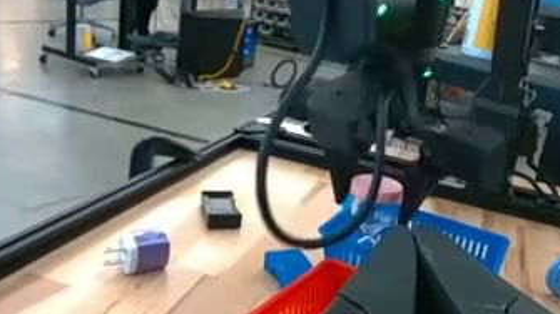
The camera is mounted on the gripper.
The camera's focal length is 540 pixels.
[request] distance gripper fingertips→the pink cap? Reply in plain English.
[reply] It measures 354 millimeters.
